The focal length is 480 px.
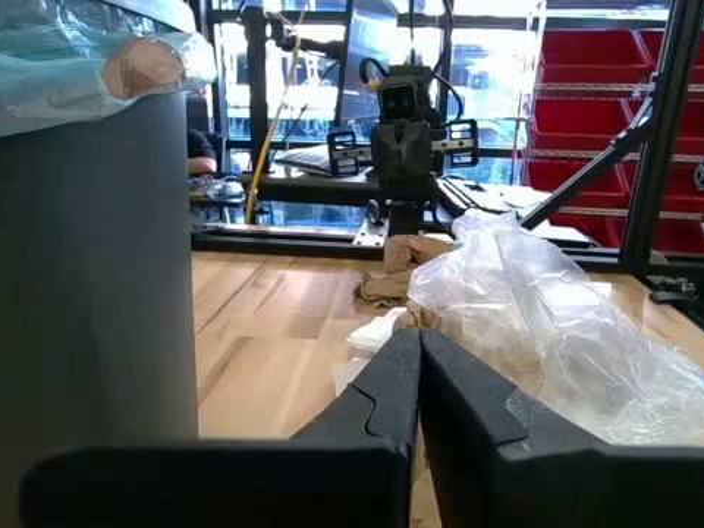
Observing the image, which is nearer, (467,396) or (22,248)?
(467,396)

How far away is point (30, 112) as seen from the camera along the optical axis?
16.4 cm

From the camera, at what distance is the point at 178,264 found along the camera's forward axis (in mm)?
271

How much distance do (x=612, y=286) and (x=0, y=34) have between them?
2.726 feet

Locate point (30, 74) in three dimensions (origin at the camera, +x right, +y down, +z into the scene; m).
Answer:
(-0.108, -0.064, 0.163)

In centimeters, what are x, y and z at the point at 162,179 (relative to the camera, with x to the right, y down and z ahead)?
(-9.5, -4.2, 24.2)

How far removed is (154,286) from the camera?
0.819ft

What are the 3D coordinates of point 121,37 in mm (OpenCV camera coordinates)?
(-94, -93, 198)

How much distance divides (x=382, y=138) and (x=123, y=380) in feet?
1.495

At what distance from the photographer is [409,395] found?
7.1 cm

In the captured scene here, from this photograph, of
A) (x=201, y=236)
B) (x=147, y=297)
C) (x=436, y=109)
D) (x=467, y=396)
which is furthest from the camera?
(x=201, y=236)

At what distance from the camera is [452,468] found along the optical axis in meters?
0.075

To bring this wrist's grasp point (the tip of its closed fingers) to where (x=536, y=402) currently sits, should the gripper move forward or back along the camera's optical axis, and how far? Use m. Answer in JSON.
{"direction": "back", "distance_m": 0.040}

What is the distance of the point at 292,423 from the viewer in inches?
16.22

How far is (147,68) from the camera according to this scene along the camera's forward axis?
20.1 cm

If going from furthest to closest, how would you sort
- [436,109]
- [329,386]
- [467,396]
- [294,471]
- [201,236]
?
[201,236] > [436,109] > [329,386] > [467,396] > [294,471]

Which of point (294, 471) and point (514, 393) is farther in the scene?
point (514, 393)

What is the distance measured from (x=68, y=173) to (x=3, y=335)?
0.218 feet

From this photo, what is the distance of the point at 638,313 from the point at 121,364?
2.255ft

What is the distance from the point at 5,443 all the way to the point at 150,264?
9.4 cm

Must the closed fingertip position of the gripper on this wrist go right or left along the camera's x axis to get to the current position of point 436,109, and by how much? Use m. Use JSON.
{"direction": "right", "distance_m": 0.095}

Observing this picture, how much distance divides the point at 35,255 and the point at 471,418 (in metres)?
0.186

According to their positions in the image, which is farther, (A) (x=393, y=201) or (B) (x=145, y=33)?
(A) (x=393, y=201)

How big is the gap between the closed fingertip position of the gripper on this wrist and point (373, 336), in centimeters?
34.0

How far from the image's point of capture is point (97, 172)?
0.200 m

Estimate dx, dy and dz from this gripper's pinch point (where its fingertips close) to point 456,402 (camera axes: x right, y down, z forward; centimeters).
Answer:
(0.0, 0.1, -3.8)

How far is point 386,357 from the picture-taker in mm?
88
